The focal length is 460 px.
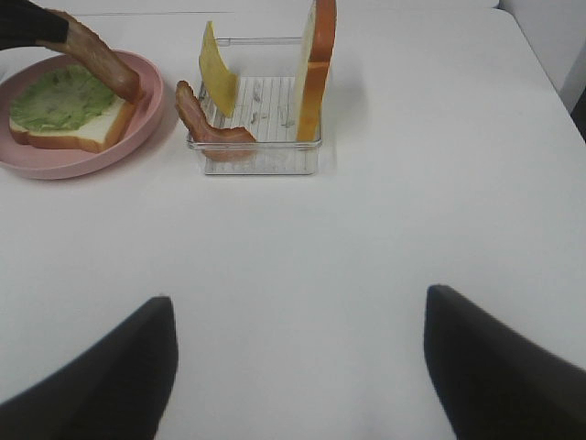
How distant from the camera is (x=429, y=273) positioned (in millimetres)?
392

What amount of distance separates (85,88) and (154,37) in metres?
0.161

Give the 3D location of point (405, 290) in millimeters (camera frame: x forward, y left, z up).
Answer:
(383, -93, -73)

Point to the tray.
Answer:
(256, 137)

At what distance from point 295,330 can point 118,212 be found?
0.214 metres

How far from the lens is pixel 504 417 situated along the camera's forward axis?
0.267 ft

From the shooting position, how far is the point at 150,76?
55.4 cm

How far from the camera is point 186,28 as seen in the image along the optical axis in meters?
0.660

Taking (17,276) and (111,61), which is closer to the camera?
(17,276)

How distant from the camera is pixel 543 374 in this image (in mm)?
77

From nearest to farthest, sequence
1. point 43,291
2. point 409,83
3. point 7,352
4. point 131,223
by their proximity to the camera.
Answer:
point 7,352, point 43,291, point 131,223, point 409,83

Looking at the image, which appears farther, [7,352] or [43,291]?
[43,291]

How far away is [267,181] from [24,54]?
1.378ft

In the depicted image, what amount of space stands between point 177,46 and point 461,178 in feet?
1.367

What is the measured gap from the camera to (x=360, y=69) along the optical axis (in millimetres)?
583

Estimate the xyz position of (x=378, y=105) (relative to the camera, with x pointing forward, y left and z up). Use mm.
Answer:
(536, -99, 114)

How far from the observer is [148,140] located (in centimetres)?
51.6

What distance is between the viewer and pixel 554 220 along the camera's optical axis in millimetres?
423
